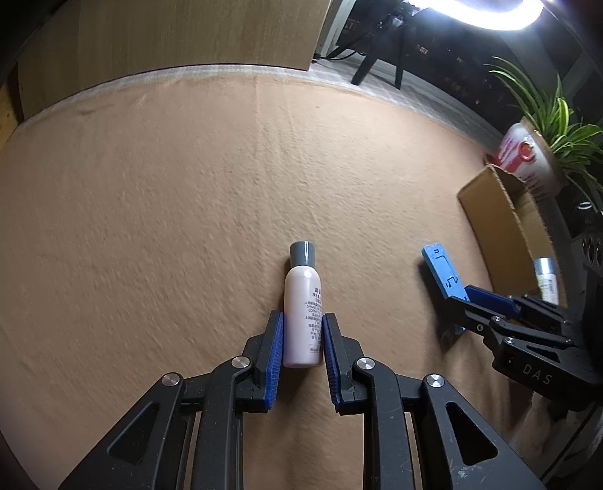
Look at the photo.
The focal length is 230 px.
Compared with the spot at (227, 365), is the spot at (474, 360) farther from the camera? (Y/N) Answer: Y.
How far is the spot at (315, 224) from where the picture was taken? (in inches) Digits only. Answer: 6.5
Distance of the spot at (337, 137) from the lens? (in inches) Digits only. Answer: 8.3
